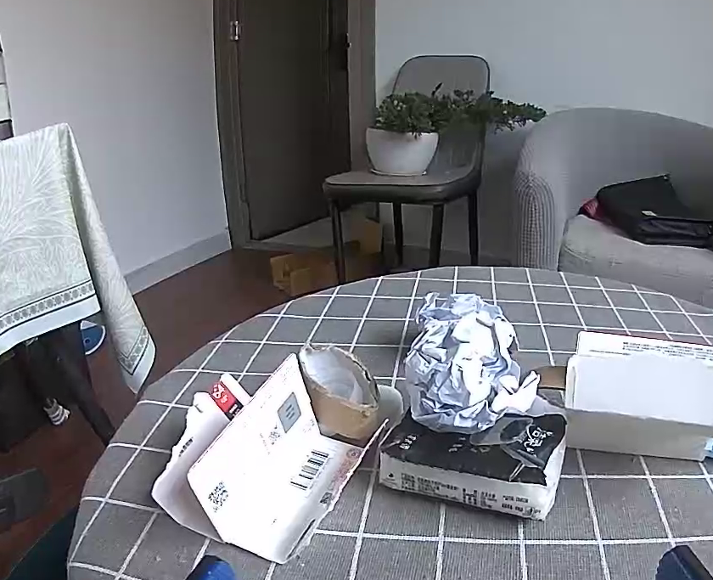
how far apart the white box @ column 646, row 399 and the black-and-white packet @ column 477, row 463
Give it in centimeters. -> 7.4 cm
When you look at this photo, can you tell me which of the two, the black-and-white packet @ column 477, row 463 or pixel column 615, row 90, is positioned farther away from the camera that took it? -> pixel column 615, row 90
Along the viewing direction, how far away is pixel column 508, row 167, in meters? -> 1.681 m
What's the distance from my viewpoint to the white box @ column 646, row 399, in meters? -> 0.182 m
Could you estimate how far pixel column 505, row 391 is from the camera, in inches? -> 8.0 in
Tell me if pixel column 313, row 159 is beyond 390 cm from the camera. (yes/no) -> no
